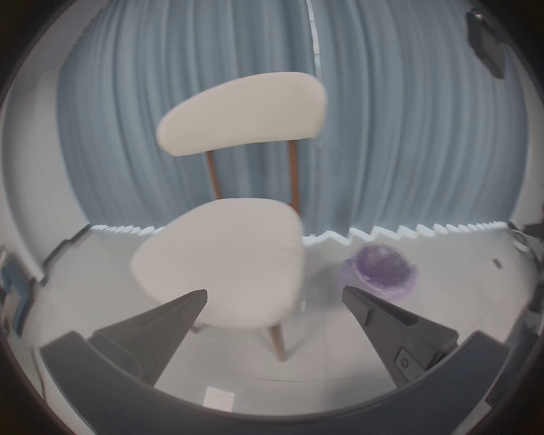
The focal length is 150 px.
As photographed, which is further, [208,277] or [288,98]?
[288,98]

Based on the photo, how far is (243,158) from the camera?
2.241 feet

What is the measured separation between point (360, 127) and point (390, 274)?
64.1 centimetres

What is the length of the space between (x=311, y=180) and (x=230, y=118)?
481 millimetres

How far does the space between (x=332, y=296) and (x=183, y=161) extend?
104.5 cm

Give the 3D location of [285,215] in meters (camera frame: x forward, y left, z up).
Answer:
(0.371, -0.034, 0.007)

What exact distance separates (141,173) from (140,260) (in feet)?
3.057

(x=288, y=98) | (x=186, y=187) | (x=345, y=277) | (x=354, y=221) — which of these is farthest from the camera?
(x=354, y=221)

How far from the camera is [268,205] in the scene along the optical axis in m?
0.422

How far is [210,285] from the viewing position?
21.1 centimetres

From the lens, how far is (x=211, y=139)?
383mm

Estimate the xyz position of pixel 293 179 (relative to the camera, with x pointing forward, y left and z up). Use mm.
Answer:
(467, -69, 126)

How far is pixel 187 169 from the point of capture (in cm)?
76.2

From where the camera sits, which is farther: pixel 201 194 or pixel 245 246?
pixel 201 194

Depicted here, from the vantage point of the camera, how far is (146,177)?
2.714 feet

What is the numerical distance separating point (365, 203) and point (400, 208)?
0.244 metres

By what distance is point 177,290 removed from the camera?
0.661 feet

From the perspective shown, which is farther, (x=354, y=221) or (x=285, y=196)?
(x=354, y=221)

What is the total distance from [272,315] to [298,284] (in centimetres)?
6.6

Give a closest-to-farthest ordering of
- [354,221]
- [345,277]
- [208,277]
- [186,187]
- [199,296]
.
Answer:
[199,296]
[208,277]
[345,277]
[186,187]
[354,221]

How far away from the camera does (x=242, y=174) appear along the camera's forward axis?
0.749 metres

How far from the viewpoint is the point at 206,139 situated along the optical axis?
0.381m

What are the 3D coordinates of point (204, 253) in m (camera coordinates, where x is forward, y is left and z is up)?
(0.273, 0.134, -0.071)
